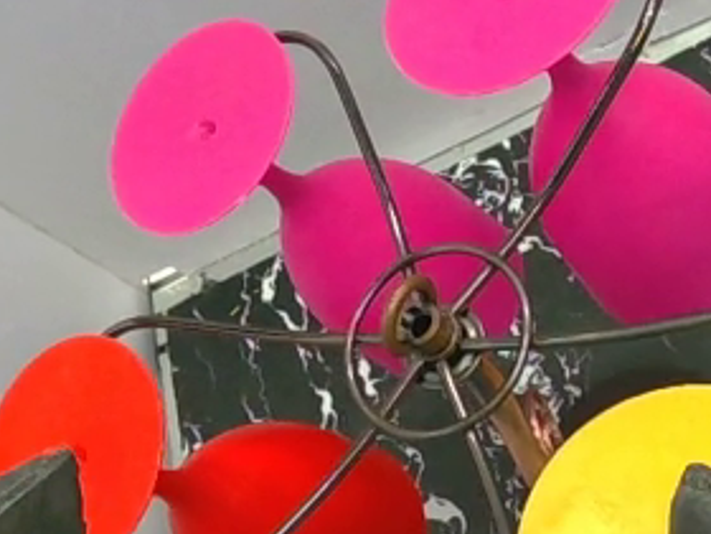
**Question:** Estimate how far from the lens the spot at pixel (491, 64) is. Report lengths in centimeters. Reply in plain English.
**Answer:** Relative to the camera, the spot at pixel (491, 64) sits at a depth of 27.4 cm.

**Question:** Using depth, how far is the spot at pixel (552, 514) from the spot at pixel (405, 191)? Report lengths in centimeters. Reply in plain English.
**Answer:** In the real scene, the spot at pixel (552, 514) and the spot at pixel (405, 191) are separated by 18.8 cm, point to point.

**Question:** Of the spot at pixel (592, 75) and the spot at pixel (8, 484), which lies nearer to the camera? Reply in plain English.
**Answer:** In the depth comparison of the spot at pixel (592, 75) and the spot at pixel (8, 484), the closer one is the spot at pixel (8, 484).

